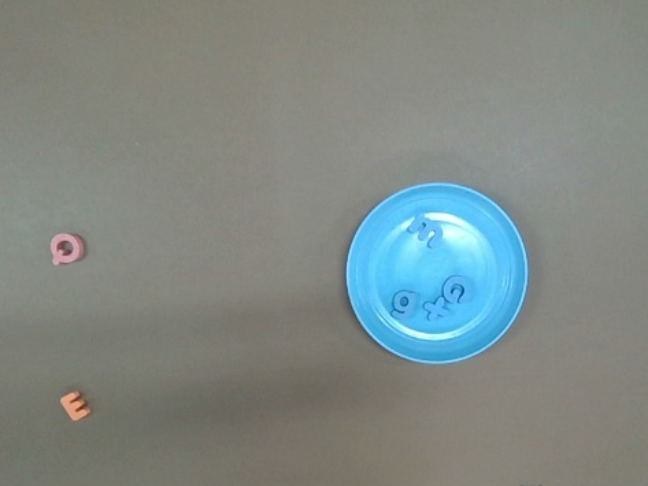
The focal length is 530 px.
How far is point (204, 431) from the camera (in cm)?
63.1
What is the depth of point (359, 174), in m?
0.585
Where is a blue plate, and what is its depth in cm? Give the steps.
Pixel: (484, 248)
Edges: (345, 273), (528, 273)
Apparent size = 528 − 345 = 183 px
True size ≈ 19.9 cm
Distance from the camera = focal length × true size ÷ apparent size = 530 × 19.9 ÷ 183 = 57.6 cm
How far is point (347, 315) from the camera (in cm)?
60.9
